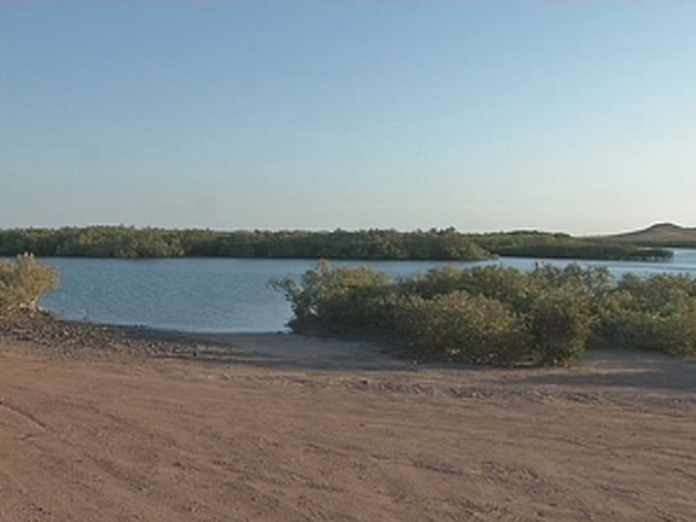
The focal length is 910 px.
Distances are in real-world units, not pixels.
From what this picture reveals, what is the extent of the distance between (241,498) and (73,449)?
79.7 inches

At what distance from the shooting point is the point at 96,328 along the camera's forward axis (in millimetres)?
22631

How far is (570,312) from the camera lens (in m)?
16.3

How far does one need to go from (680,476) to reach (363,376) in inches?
267

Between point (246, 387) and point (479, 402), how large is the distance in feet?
10.1

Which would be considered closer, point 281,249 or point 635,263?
point 635,263

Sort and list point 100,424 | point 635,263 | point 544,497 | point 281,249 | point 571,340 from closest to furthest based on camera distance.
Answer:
point 544,497 < point 100,424 < point 571,340 < point 635,263 < point 281,249

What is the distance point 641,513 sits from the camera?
678 centimetres

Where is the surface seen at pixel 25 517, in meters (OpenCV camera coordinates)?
(-2.14, 1.70, 6.07)

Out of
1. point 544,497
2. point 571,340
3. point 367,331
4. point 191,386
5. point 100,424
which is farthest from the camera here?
point 367,331

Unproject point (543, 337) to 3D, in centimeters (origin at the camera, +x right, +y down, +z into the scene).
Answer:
(348, 136, 1634)

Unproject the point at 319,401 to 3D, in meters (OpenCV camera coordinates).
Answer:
(-0.35, 1.71, 11.15)

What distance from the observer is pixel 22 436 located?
8.41 meters

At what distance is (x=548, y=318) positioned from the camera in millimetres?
16227

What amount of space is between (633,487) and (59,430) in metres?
5.25

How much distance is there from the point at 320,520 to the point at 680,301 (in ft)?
54.6

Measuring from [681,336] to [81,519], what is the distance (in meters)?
14.7

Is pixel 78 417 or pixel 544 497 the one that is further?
pixel 78 417

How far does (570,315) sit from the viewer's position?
16292 mm

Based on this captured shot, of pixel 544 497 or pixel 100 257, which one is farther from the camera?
pixel 100 257

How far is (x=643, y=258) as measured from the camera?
70.8 m

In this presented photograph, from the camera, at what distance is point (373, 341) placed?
20.4 metres

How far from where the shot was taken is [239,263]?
67261 mm
